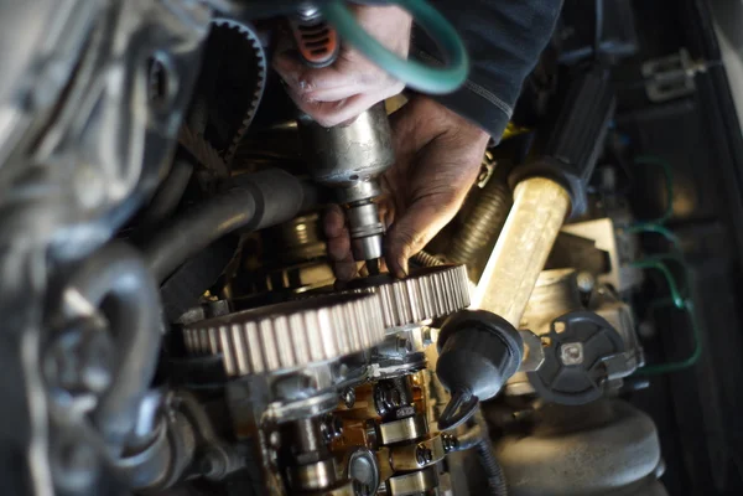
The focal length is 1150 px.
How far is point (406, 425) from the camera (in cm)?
81.0
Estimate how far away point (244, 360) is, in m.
0.65
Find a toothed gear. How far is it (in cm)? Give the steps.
Location: (290, 332)
Edges: (186, 347), (382, 320)
Span in pixels = sqrt((382 - 186)^2 + (347 - 320)^2) = 198 px
Actual span ≈ 11.1 cm
Distance = focal length * actual span / span in pixels = 1150 * 11.1 / 198 = 64.5 cm
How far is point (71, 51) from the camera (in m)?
0.54
